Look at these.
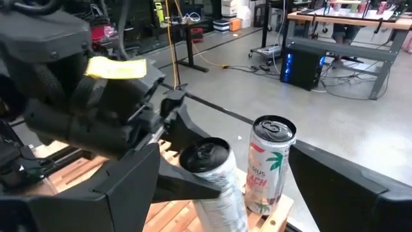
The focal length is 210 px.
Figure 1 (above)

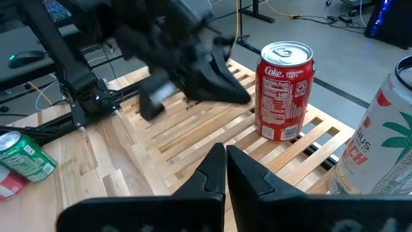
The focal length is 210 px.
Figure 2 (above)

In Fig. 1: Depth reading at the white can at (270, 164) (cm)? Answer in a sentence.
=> It's roughly 26.1 centimetres from the lens.
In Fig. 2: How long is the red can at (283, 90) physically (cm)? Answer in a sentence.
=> That's around 13.1 centimetres.
